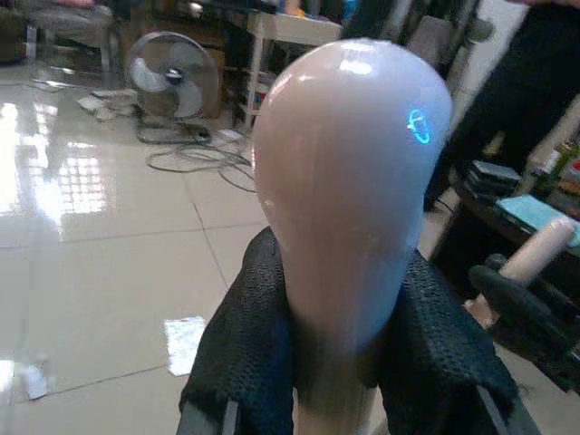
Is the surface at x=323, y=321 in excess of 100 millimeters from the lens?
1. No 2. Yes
1

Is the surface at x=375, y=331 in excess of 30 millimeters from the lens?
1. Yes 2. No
1

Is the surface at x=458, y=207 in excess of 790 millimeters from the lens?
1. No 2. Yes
2

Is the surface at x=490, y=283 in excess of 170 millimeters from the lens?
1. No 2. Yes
2

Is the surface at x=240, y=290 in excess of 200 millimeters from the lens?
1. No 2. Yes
1

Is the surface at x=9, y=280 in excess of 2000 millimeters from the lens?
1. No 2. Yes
1

